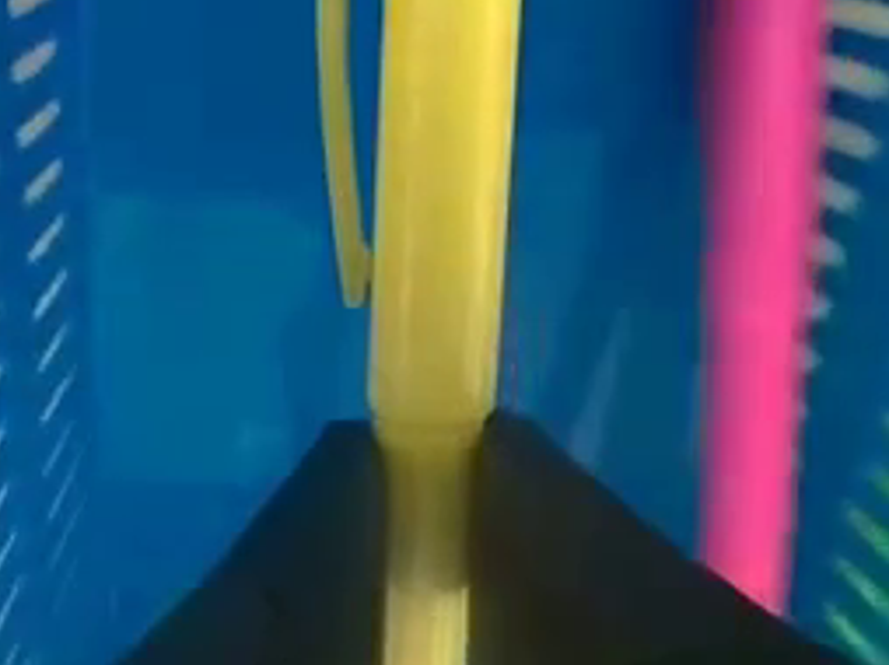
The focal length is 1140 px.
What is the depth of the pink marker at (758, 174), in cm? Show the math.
Real size ~ 1.2 cm
Opposite edges: (709, 173), (821, 177)
Size in the image = sqrt((821 - 709)**2 + (177 - 173)**2) = 112 px
Depth = focal length * real size / size in the image = 1140 * 1.2 / 112 = 12.2 cm
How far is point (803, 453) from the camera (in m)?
0.141
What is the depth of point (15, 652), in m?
0.129
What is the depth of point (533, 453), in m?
0.097
